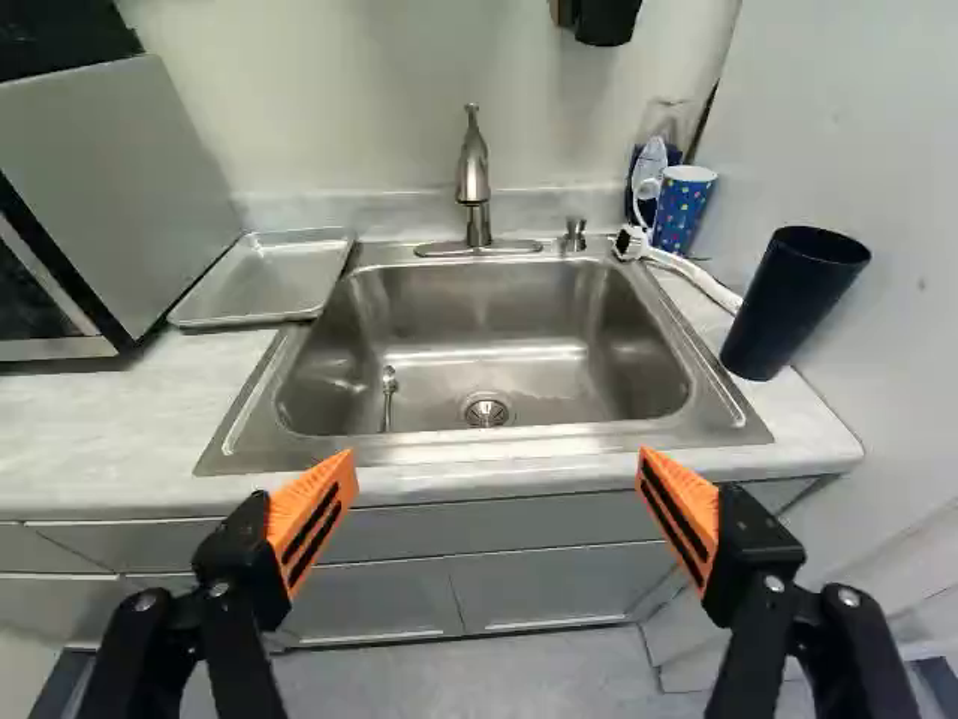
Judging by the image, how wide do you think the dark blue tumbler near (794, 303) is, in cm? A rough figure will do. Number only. 8
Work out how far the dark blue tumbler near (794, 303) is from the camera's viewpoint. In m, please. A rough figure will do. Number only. 0.37
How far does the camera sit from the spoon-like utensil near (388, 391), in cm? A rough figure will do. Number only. 73
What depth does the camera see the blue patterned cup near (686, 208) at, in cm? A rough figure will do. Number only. 62
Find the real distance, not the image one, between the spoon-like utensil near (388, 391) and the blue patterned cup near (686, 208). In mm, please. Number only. 646
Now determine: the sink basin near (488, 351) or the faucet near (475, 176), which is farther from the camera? sink basin
